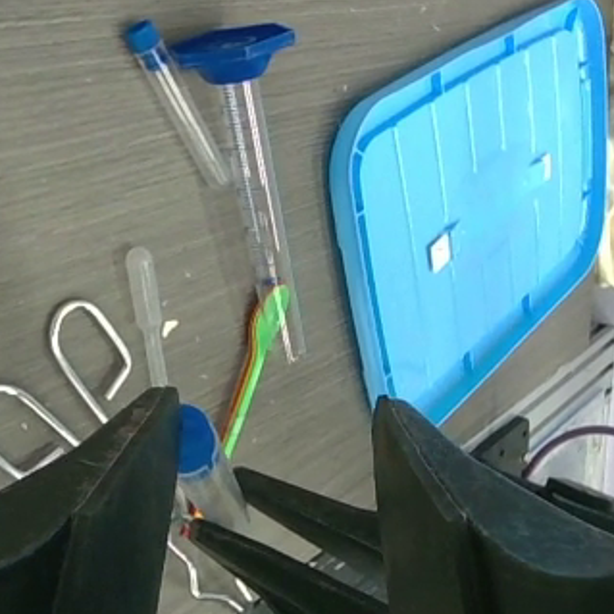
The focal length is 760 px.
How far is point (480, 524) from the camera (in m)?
0.082
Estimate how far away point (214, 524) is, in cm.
20.3
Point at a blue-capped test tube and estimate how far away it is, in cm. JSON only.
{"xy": [143, 41], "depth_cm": 31.4}
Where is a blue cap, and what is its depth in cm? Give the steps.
Pixel: (233, 54)
Opposite edges: (177, 62), (282, 49)
Size in pixels = sqrt((282 - 177)**2 + (62 - 49)**2) = 106 px
True size ~ 4.4 cm
Distance from the camera = focal length * true size / size in pixels = 760 * 4.4 / 106 = 31.5 cm
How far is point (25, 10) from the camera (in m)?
0.285
